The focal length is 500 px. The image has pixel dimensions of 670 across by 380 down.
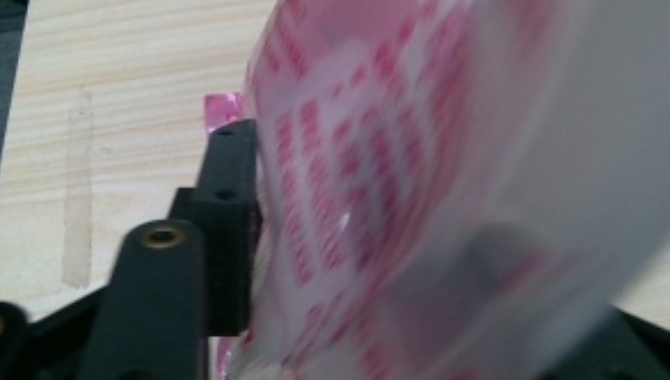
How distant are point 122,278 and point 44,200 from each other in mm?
129

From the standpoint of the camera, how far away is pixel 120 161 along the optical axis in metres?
0.178

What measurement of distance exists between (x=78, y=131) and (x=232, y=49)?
0.073 meters

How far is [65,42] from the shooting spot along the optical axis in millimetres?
211

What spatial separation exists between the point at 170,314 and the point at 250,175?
0.037 m

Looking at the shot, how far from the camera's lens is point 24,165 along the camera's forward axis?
17.6cm

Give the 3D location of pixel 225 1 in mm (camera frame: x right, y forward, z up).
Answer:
(-53, 229, 90)

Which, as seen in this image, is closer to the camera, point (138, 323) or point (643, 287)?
point (138, 323)

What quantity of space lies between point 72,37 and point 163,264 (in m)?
0.192

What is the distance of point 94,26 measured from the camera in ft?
0.712

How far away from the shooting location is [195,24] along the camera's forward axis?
0.219 metres

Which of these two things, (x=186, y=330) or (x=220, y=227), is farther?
(x=220, y=227)

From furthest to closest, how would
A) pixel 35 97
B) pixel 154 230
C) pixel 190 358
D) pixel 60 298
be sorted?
1. pixel 35 97
2. pixel 60 298
3. pixel 154 230
4. pixel 190 358

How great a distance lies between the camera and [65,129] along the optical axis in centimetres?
18.5

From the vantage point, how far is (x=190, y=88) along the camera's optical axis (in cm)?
19.9

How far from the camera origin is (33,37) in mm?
213

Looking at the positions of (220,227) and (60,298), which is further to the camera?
(60,298)

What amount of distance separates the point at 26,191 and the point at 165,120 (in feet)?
0.188

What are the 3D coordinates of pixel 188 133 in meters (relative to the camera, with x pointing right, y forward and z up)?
(-0.057, 0.186, 0.022)

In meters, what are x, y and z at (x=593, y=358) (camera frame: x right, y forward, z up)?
(0.028, 0.059, -0.018)

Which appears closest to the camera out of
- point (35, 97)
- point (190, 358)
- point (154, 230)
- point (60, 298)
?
point (190, 358)

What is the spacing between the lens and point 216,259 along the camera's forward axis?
0.082 metres

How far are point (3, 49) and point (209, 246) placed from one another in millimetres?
1301
